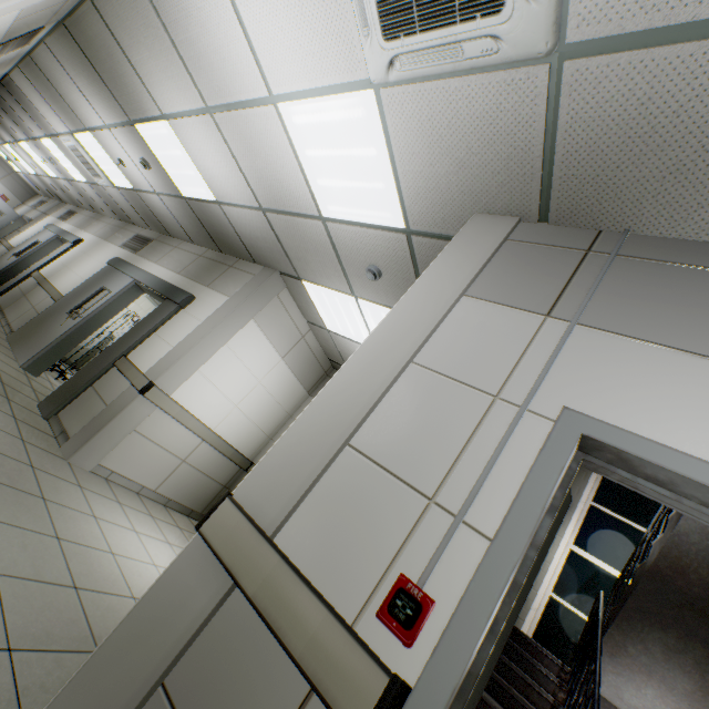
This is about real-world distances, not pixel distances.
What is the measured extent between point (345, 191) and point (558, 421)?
2.41m

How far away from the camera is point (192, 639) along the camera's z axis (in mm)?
1225

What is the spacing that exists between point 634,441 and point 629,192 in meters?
1.22

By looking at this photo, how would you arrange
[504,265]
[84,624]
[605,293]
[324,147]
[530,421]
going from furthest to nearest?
[324,147] → [84,624] → [504,265] → [605,293] → [530,421]

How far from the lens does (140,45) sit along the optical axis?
3225mm

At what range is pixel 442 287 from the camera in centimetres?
194

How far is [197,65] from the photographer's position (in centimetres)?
293

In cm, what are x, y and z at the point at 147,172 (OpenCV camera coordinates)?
(-312, -276, 536)

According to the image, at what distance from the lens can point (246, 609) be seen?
4.09 feet

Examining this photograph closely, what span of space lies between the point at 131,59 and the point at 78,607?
4.65 m

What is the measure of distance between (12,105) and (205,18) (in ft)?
27.4

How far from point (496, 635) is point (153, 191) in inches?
275

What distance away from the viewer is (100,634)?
211 centimetres

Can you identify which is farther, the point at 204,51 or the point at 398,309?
the point at 204,51

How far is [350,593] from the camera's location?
1.18 meters

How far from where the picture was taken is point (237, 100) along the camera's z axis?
2.93 meters

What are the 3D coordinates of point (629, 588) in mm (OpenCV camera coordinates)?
(2562, 2180, 3299)

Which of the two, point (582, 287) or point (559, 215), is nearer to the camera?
point (582, 287)

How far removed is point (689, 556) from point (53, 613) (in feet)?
14.4

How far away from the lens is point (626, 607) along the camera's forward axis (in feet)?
10.6

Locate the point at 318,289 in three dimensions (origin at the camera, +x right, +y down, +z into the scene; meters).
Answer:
(-0.47, -0.84, 4.59)

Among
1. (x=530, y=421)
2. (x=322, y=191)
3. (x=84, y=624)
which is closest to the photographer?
(x=530, y=421)

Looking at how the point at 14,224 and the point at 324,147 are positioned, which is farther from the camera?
the point at 14,224
